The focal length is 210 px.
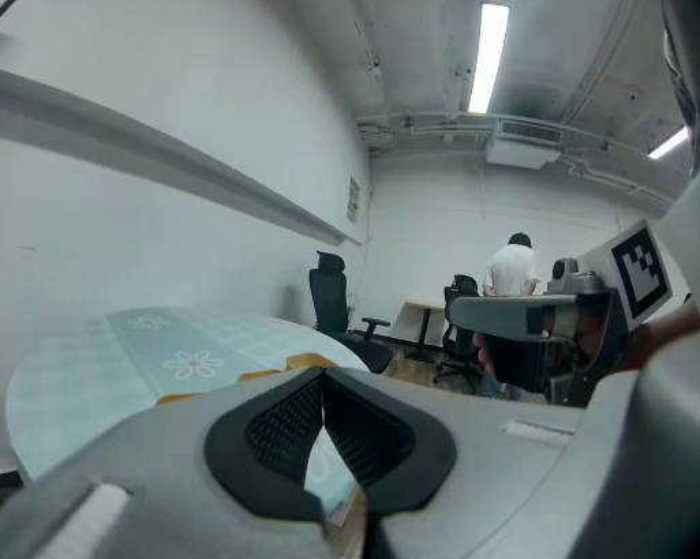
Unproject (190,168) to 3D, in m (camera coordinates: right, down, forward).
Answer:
(-0.784, -0.556, 0.759)

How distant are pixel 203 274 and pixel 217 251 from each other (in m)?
0.16

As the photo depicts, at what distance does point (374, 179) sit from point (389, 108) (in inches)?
49.84

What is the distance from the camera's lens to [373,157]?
3.36 m

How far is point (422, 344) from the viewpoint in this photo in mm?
2843

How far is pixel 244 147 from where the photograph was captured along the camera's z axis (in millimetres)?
897

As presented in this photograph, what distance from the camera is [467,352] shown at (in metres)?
1.94

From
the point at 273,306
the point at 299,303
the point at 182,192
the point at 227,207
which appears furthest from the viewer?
the point at 299,303

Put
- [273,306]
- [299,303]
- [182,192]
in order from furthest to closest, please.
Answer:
[299,303] > [273,306] > [182,192]

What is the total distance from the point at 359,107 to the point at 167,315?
120.07 inches

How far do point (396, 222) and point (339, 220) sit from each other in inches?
51.53

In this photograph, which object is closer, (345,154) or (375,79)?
(375,79)

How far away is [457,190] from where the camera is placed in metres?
2.96

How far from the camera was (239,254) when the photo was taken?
1.19 m

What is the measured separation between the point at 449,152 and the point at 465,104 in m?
0.93

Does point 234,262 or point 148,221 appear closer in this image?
point 148,221

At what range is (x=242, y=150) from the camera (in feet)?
2.90

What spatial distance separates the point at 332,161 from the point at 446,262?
2.15 metres

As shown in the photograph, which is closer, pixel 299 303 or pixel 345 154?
pixel 299 303

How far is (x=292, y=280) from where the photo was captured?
183.6 centimetres

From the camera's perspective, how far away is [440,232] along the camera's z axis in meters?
3.03

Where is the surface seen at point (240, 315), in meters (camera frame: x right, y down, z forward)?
(-0.536, 0.187, 0.929)

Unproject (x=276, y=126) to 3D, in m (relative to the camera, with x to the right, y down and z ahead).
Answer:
(-0.458, -1.011, 1.090)
